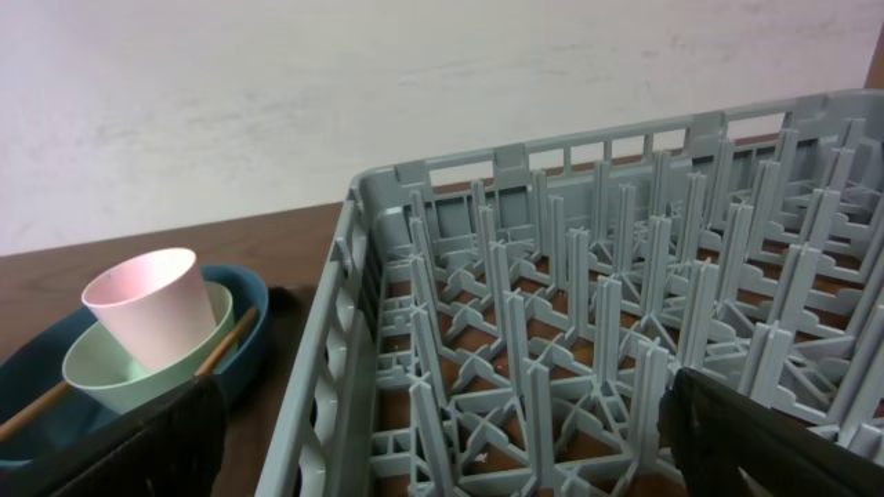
If I draw an arrow from the gripper to the wooden chopstick seen at (50, 398), does it point right or left?
Answer: left
If you stood where the camera is, facing the same way, which way, right or left, would you turn your head to look straight at the green bowl seen at (102, 372)?
Answer: left
